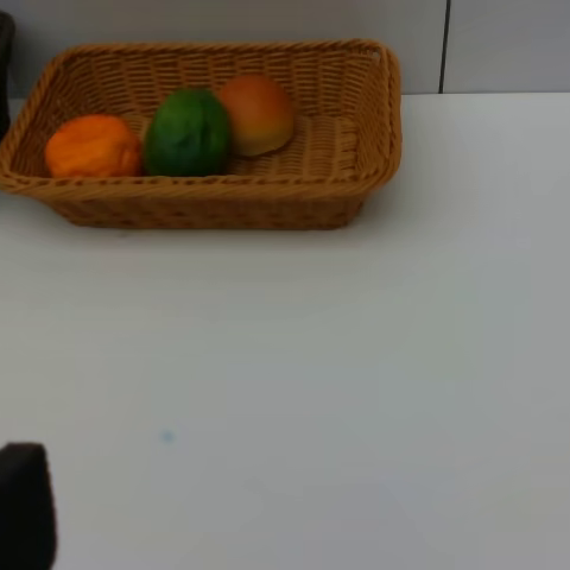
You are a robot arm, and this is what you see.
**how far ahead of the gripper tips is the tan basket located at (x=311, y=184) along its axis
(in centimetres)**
37.3 centimetres.

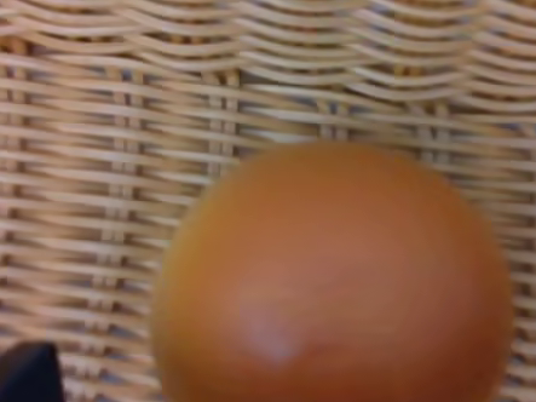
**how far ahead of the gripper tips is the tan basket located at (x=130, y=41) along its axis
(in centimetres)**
6.9 centimetres.

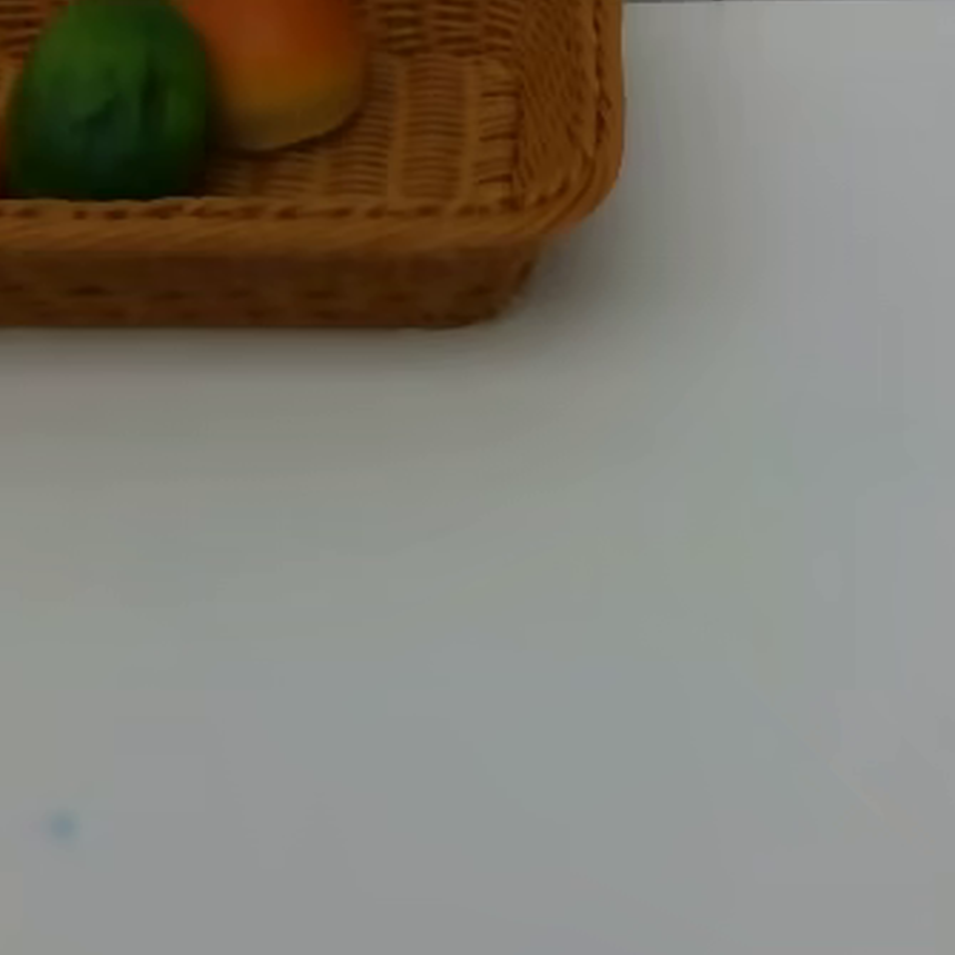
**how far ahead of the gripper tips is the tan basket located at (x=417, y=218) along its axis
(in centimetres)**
37.1 centimetres.

